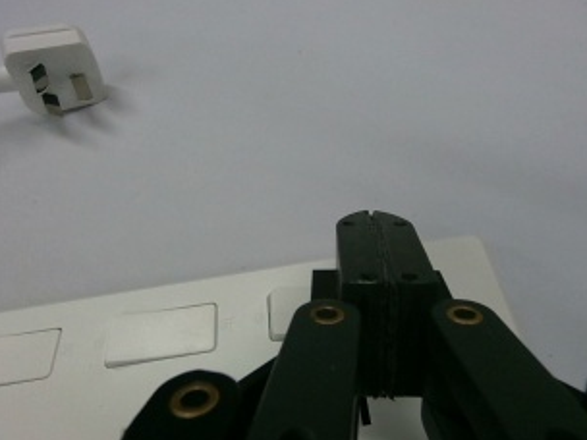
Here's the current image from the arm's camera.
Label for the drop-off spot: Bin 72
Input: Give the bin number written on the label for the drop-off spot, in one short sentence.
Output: The drop-off spot is bin 72.
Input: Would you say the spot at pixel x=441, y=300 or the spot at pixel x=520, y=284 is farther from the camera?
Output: Probably the spot at pixel x=520, y=284.
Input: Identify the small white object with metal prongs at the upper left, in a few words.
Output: An electrical plug
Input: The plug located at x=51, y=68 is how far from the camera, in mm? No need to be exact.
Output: Its depth is about 201mm.
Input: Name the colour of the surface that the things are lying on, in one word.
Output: White
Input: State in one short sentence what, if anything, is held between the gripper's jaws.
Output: The gripper's jaws are closed and hold nothing.
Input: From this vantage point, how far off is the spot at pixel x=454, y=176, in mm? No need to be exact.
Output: The camera is 159mm from the spot at pixel x=454, y=176.
